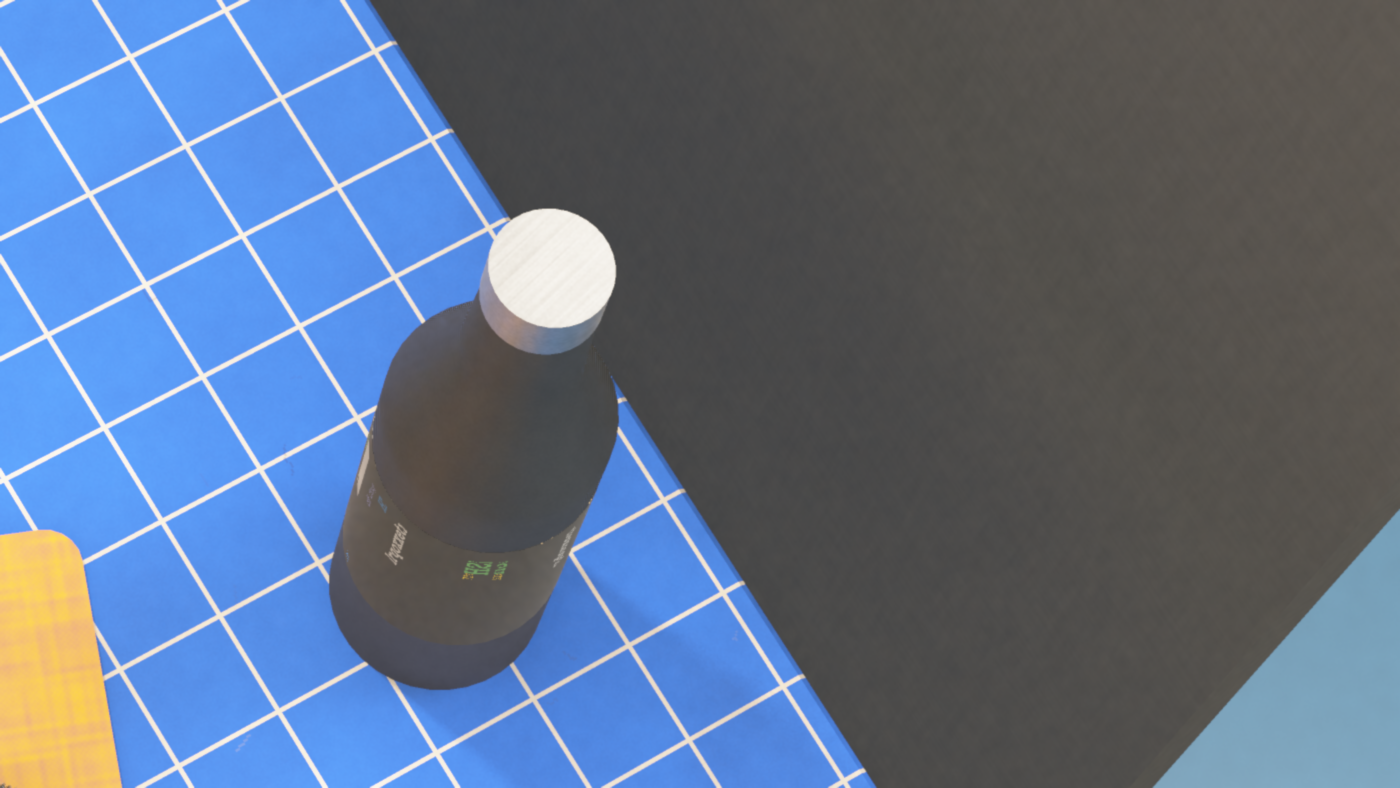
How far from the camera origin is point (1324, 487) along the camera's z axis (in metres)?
1.334

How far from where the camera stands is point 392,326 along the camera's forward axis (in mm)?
1372

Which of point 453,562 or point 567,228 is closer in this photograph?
point 567,228

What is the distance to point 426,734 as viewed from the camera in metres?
1.330

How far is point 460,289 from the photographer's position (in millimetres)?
1379

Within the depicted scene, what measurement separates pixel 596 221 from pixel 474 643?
464mm

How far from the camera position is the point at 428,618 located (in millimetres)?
1281

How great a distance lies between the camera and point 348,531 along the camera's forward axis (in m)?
1.291

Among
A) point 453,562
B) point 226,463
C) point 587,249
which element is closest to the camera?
point 587,249

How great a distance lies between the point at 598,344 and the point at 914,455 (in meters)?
0.249

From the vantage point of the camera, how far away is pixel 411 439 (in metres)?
1.202

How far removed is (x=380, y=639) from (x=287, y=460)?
0.068 meters

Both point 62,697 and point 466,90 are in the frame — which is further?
point 466,90

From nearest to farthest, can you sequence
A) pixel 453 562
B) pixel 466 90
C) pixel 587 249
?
1. pixel 587 249
2. pixel 453 562
3. pixel 466 90

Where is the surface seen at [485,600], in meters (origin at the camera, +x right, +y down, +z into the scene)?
(-0.056, 0.054, 1.265)

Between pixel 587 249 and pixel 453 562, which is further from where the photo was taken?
pixel 453 562

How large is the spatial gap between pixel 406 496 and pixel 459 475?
2.6 cm

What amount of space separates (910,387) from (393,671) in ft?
0.944

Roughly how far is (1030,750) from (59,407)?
1.351ft

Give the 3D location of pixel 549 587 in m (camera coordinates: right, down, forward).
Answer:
(-0.040, 0.051, 1.290)

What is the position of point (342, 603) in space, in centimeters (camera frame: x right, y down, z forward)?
(-9.7, 5.7, 132.2)

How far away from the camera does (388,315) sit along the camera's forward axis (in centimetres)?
137.3

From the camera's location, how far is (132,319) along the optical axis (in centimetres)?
135.9
